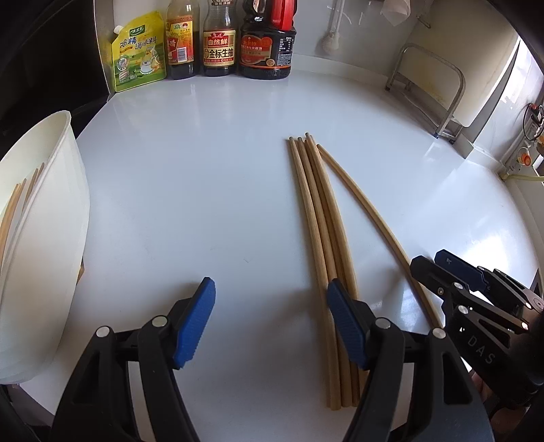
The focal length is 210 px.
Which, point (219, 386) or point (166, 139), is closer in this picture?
point (219, 386)

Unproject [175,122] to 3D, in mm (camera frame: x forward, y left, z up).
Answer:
(216, 119, 132)

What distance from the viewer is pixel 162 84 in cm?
29.4

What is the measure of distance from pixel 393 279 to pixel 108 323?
214 millimetres

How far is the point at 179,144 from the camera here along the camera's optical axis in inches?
7.59

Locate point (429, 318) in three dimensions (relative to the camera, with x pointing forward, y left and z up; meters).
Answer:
(0.124, -0.131, -0.074)

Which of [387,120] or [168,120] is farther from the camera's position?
[387,120]

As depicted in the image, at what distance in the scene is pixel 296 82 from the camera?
0.32 m

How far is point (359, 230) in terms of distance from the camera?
0.522 feet

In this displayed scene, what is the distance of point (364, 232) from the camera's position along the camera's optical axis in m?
0.16

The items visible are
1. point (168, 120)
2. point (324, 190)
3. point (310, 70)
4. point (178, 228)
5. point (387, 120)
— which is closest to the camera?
point (178, 228)

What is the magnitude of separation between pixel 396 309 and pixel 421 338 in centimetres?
6.9

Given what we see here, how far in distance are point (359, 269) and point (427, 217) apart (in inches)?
4.63

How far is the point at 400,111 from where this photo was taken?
0.33 m

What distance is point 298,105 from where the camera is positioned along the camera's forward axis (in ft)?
0.86

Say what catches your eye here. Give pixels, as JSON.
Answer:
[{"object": "yellow-green pouch", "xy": [137, 51]}, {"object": "metal rack", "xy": [460, 90]}, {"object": "white tub", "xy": [57, 217]}]

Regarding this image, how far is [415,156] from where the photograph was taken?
0.782 ft

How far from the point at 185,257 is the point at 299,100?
0.896 ft
